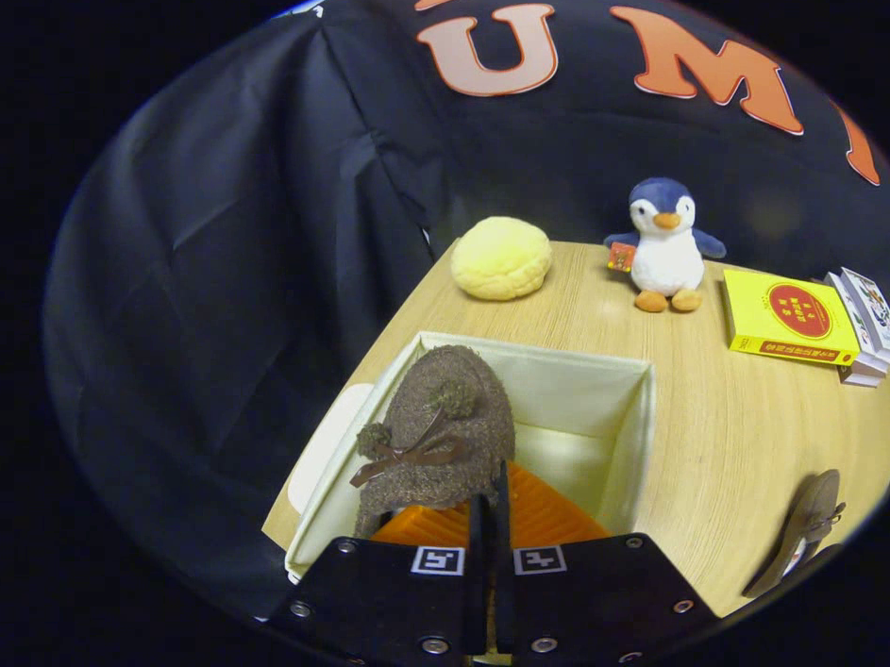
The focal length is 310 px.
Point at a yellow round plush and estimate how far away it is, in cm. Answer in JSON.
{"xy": [501, 258], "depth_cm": 44.2}
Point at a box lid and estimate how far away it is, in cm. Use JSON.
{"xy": [322, 450], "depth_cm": 34.5}
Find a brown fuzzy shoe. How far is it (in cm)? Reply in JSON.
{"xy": [445, 431], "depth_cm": 12.4}
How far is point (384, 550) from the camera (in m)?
0.061
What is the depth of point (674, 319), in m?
0.423
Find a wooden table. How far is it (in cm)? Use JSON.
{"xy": [728, 459], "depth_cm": 26.4}
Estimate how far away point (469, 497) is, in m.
0.102
